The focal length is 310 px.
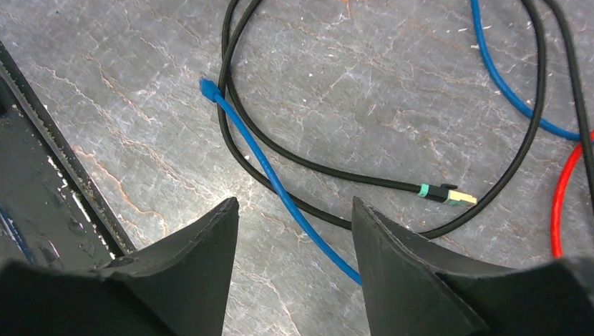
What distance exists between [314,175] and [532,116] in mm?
188

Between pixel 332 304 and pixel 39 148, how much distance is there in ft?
1.011

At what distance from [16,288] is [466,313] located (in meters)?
0.066

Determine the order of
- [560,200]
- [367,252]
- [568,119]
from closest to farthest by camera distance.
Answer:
[367,252] → [560,200] → [568,119]

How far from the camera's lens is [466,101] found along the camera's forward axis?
0.270 metres

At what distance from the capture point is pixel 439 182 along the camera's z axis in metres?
0.256

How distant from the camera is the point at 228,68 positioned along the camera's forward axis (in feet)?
0.968

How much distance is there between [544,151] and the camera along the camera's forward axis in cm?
25.4

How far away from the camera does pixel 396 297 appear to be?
8.2cm

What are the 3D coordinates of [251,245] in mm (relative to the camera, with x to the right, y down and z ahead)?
(-38, 65, 258)

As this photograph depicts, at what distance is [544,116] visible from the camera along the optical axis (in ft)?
0.856

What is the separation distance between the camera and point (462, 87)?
10.75 inches

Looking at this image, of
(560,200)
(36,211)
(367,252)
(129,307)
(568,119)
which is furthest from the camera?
(36,211)

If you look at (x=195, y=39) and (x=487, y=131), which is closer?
(x=487, y=131)

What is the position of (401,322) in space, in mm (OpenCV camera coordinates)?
(27, 40, 79)

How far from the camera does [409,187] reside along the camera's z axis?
0.823ft

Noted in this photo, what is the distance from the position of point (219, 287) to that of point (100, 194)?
228 millimetres

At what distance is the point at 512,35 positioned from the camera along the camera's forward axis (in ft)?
0.919

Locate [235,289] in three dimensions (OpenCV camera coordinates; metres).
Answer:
(-0.050, 0.099, 0.251)

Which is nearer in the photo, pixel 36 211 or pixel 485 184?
pixel 485 184

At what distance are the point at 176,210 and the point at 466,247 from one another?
243 millimetres

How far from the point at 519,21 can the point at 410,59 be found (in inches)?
4.23

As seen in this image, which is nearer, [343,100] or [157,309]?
[157,309]
